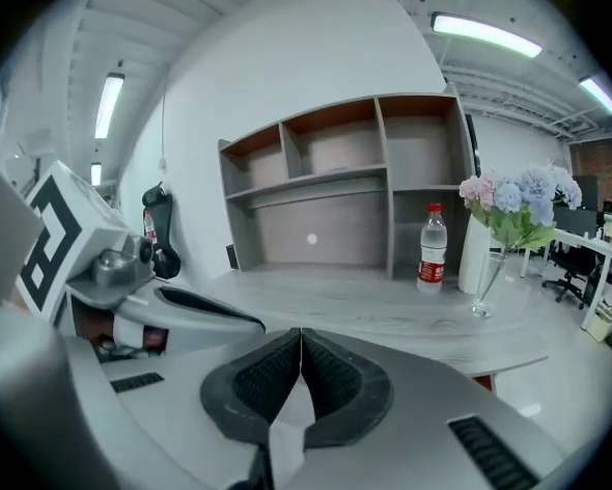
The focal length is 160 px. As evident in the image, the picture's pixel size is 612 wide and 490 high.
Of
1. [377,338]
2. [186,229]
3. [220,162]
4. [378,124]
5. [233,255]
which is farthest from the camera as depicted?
[186,229]

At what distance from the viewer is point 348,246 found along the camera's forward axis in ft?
2.018

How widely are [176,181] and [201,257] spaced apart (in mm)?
674

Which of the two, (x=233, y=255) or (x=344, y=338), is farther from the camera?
(x=233, y=255)

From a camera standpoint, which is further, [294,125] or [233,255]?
[233,255]

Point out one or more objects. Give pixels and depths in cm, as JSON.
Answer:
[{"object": "bottle", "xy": [432, 247], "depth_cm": 32.1}]

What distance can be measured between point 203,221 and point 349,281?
100.3 centimetres

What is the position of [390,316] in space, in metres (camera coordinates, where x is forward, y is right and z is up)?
(0.298, 0.184, -0.152)

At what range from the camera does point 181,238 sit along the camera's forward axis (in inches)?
45.11

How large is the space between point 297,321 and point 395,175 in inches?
21.68

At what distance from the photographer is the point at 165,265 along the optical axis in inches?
38.63

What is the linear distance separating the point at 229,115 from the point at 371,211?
0.902 meters

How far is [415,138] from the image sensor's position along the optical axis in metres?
0.423

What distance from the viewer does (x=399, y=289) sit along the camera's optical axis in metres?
0.393

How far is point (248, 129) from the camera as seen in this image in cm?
66.1

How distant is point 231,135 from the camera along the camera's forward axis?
0.706 m

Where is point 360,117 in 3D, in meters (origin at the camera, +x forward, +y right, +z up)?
(0.451, 0.192, 0.445)

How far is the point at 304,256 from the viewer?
27.50 inches
